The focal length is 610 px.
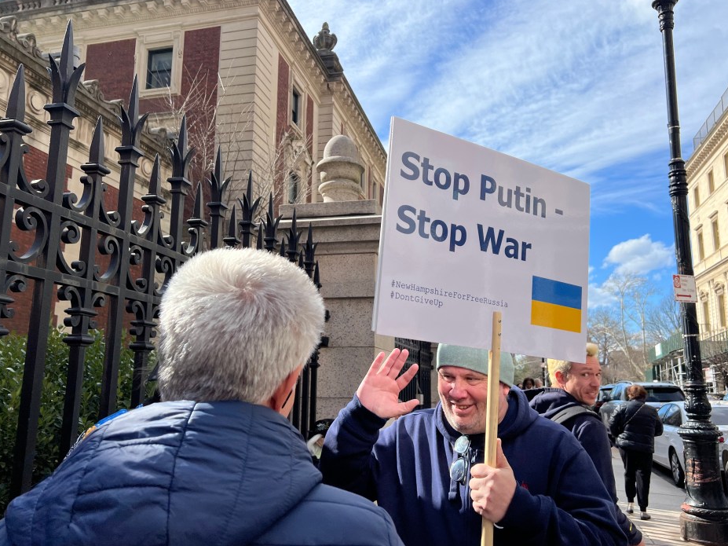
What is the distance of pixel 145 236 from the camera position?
304 centimetres

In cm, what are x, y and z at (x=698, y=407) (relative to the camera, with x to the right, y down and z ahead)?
(421, 169, 772)

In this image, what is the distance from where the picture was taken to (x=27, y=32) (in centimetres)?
2426

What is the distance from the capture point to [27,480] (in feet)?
7.37

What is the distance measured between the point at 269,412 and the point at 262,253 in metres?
0.42

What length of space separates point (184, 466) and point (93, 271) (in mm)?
1816

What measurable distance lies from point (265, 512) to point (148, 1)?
2558 cm

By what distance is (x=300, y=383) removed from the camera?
15.9 ft

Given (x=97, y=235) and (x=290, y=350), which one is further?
(x=97, y=235)

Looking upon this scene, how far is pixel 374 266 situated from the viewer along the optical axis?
18.9 ft

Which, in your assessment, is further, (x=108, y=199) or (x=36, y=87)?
(x=108, y=199)

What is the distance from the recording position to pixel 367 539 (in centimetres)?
114

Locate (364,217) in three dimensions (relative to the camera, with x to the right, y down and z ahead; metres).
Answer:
(0.01, -0.52, 5.76)

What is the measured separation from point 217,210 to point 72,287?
4.08 feet

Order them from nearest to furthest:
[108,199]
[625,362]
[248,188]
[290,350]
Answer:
1. [290,350]
2. [248,188]
3. [108,199]
4. [625,362]

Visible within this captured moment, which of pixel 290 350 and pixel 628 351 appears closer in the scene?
pixel 290 350

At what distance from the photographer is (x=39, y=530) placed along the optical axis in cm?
103

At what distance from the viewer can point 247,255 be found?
4.71ft

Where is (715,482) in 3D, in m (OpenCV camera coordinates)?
(4.27, 2.55, 7.44)

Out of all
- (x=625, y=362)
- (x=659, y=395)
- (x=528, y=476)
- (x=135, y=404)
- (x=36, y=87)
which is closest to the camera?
(x=528, y=476)

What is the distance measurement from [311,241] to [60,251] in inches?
106

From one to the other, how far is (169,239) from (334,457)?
5.13ft

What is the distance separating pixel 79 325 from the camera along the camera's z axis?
2547 mm
